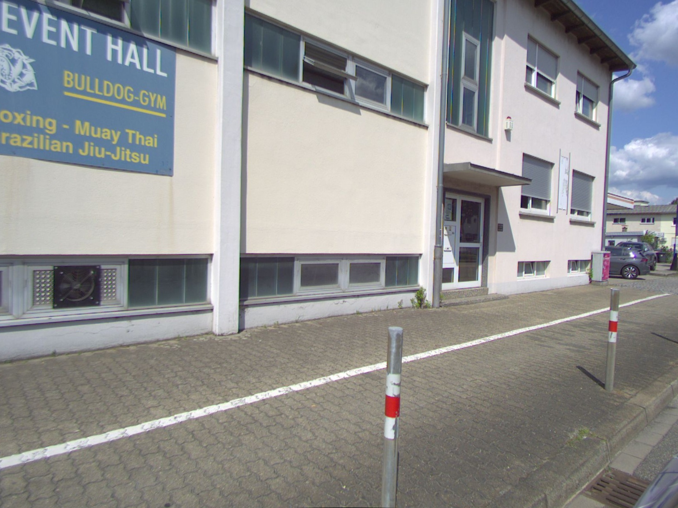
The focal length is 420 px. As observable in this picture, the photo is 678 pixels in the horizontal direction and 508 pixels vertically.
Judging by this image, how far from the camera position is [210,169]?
546cm

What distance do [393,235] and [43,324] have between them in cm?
531

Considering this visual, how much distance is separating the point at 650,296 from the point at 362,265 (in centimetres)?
891

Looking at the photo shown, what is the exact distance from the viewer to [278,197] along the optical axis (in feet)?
20.1

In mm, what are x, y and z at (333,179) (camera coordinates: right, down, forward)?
(-79, -1154, 6758)

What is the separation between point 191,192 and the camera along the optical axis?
209 inches

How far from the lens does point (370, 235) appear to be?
7.34 m

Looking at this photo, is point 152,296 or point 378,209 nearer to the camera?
point 152,296

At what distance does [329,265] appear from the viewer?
6932 mm

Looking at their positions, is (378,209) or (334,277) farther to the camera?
(378,209)

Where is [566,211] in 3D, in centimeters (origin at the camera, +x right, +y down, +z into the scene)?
(680, -121, 1242)

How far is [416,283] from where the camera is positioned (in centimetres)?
828

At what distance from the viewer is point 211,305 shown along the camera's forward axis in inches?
218

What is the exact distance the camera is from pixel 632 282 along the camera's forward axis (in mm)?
15421

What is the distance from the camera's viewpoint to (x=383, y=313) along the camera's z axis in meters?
7.24

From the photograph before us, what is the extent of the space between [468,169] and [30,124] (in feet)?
22.4

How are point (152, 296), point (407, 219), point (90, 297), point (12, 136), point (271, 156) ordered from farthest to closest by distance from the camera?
point (407, 219) > point (271, 156) > point (152, 296) > point (90, 297) > point (12, 136)

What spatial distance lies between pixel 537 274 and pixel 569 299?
1912 millimetres

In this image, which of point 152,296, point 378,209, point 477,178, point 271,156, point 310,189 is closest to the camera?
point 152,296

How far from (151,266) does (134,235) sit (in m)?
0.41

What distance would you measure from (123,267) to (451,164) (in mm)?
5956

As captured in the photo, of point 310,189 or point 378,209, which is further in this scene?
point 378,209

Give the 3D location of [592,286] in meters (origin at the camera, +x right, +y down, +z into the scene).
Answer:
(7.94, 0.97, 13.00)
